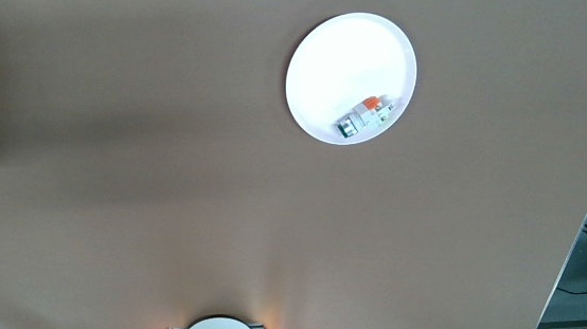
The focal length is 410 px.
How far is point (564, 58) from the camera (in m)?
0.590
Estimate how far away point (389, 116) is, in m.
0.601
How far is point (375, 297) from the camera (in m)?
0.792
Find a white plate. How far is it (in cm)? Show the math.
Position in the image: (357, 56)
Edges: (286, 78), (415, 78)
Size in pixels = 415 − 286 = 129 px
Real size ≈ 18.6 cm
Depth = focal length × real size / size in pixels = 410 × 18.6 / 129 = 59.1 cm
